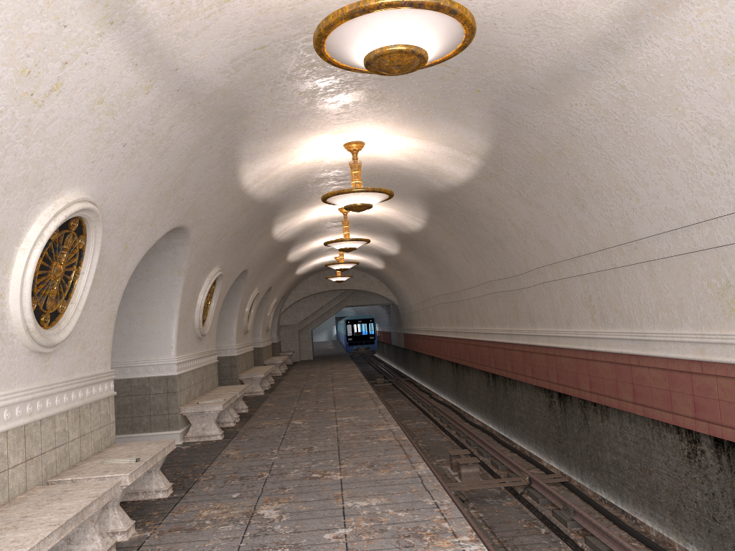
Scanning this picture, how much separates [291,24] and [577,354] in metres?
5.96

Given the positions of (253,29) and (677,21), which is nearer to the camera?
(677,21)

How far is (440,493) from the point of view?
555cm

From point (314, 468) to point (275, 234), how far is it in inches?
291

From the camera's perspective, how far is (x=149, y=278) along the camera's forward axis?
886 centimetres

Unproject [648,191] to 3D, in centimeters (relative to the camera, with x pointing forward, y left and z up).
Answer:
(590, -260, 78)

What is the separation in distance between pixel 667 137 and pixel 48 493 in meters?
5.38

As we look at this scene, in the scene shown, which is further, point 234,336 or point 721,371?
point 234,336

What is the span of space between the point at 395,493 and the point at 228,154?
405 centimetres

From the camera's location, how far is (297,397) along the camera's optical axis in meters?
13.9

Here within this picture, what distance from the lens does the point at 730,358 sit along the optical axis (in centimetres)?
540

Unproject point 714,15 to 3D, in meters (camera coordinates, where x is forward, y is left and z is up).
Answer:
(3.92, -2.14, 1.60)

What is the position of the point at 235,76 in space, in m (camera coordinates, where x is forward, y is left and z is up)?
(5.48, 1.14, 1.72)

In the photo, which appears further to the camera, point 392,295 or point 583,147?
point 392,295

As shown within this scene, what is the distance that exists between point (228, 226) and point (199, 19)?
18.3ft

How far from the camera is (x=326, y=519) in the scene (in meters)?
5.03

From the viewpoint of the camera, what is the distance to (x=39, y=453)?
15.5ft

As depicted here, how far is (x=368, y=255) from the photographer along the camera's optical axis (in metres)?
21.8

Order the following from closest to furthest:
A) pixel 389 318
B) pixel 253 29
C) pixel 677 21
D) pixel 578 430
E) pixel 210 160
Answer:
pixel 677 21
pixel 253 29
pixel 210 160
pixel 578 430
pixel 389 318

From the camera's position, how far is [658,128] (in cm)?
519

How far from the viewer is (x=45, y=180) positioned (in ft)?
13.9

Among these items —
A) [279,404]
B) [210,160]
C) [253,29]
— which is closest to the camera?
[253,29]

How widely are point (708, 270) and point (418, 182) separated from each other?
5721mm
